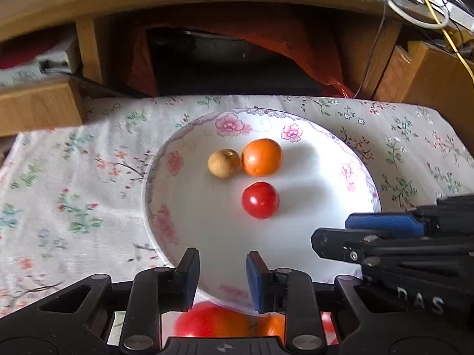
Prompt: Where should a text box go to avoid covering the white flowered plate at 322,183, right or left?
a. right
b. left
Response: b.

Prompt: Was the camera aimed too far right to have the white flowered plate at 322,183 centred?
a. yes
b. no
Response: b.

